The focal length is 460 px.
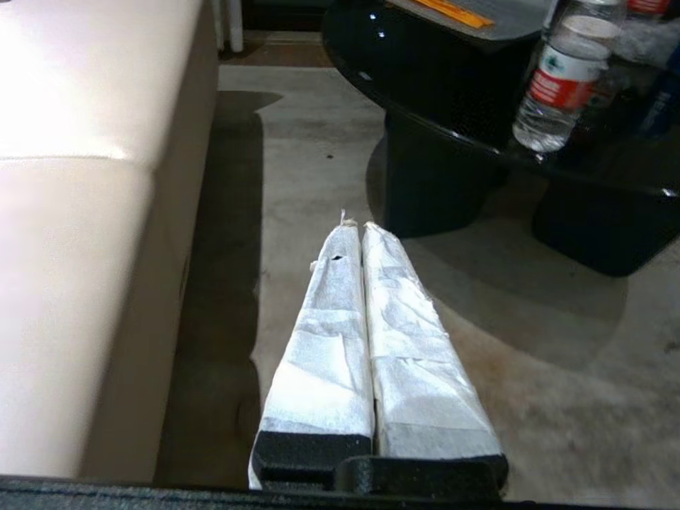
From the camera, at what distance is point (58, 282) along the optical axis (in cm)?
38.4

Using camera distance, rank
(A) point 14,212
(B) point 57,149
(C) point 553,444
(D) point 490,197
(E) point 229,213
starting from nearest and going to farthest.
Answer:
(A) point 14,212
(B) point 57,149
(C) point 553,444
(E) point 229,213
(D) point 490,197

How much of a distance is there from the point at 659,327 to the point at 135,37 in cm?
114.5

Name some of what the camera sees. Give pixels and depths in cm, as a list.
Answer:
- sofa (18, 212): 43.8 cm

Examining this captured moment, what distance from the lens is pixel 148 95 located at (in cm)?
61.9

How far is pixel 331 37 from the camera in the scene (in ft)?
2.669

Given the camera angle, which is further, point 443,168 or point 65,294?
point 443,168

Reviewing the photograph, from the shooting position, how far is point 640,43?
81.9 cm

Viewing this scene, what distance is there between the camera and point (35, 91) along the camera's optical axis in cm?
59.9

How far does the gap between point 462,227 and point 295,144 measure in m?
0.538

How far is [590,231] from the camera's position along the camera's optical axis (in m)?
1.038

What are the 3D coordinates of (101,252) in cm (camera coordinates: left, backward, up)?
(22.6, -41.9, 0.2)

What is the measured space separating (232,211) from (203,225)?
0.084 metres

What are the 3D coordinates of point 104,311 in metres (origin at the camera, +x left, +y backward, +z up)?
(0.201, -0.377, -0.048)

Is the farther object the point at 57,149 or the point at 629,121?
the point at 629,121

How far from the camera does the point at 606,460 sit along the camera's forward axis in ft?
2.519

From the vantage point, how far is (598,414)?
0.824m

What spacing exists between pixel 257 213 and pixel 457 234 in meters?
0.488
